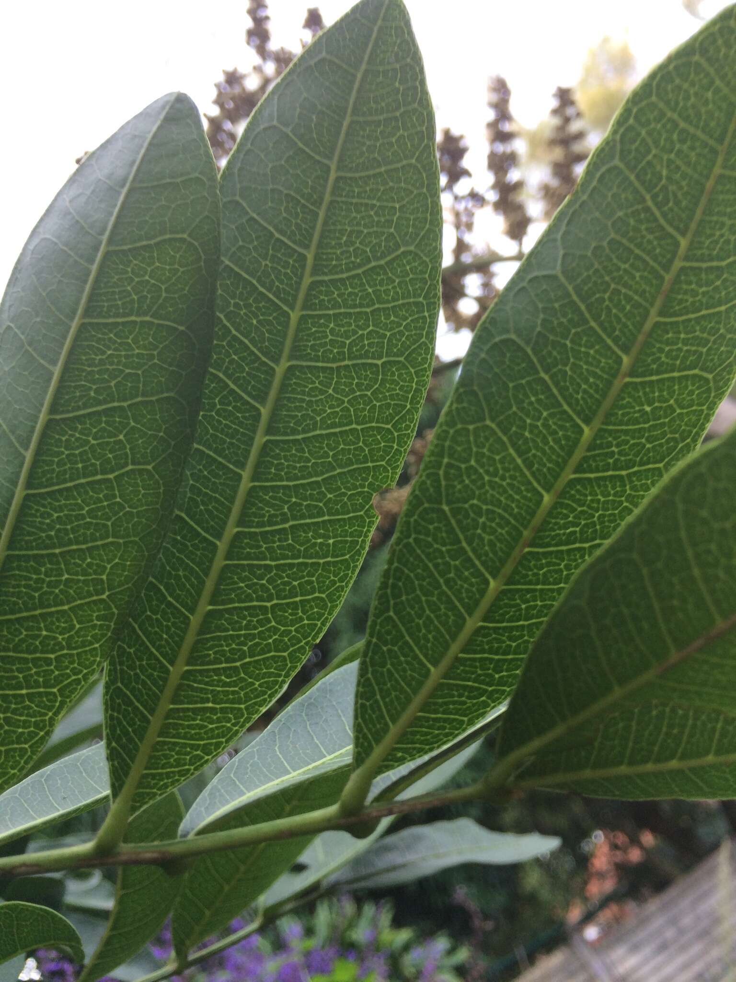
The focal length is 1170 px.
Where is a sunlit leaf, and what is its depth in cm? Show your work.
Location: (437, 853)
Opposite edges: (327, 881), (555, 835)
Span in the image = √((555 − 327)² + (881 − 835)²) = 233 px
Real span ≈ 5.5 cm
Distance = focal length × real span / span in the image = 1170 × 5.5 / 233 = 27.6 cm
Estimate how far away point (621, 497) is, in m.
0.15
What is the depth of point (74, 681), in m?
0.16
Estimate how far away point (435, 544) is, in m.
0.15
